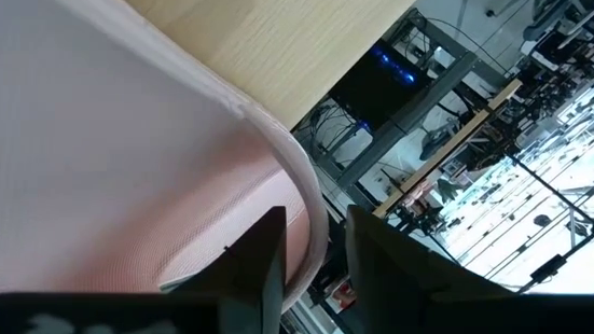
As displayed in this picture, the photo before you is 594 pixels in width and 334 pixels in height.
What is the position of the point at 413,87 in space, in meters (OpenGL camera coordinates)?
(0.704, 0.482, -2.140)

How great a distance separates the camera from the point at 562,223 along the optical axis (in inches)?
106.10

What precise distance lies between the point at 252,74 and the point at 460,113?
284.3 cm

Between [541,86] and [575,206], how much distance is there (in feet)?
5.188

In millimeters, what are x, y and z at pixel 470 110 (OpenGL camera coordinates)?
(1205, 395, -2469)

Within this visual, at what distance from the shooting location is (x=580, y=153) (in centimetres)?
314.1

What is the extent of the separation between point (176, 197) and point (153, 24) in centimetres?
6.8

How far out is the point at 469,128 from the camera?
7.187ft

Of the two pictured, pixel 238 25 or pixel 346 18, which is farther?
pixel 346 18

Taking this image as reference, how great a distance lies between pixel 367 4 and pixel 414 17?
2599 mm

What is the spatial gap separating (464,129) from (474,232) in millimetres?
1118

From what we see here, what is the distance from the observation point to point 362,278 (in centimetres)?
8.8

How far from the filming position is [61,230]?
11.2 cm

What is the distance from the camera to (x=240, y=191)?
0.493 ft

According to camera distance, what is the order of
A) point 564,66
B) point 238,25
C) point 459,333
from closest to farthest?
point 459,333
point 238,25
point 564,66

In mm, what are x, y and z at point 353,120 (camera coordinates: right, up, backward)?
(384, 326, -2434)

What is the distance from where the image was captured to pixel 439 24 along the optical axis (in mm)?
2863

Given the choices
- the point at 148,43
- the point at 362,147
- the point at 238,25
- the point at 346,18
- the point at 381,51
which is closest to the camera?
the point at 148,43

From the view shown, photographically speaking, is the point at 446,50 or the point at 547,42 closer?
the point at 446,50

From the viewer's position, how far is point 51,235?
11.0 cm

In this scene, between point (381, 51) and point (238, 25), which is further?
point (381, 51)

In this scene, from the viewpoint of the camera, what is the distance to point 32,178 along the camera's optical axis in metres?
0.094

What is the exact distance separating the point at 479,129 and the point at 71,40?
8.045ft
